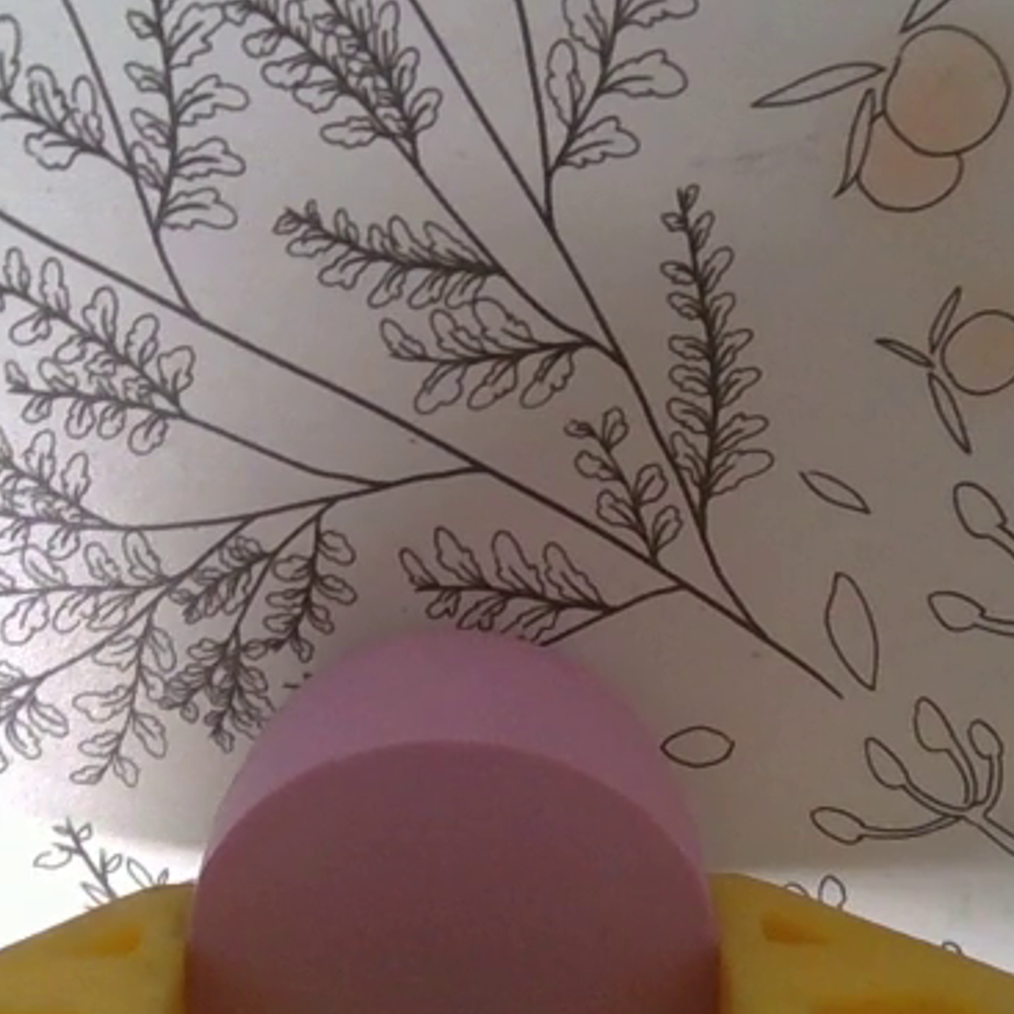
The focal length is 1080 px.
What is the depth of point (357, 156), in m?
0.084
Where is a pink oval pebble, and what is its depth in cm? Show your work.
Position in the image: (457, 943)
Endpoints: (194, 913), (711, 913)
Size in the image = 711 - 194 = 517 px
Actual size ≈ 3.6 cm
Distance = focal length * actual size / size in the image = 1080 * 3.6 / 517 = 7.5 cm
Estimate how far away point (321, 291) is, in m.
0.087
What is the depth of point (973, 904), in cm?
10.3
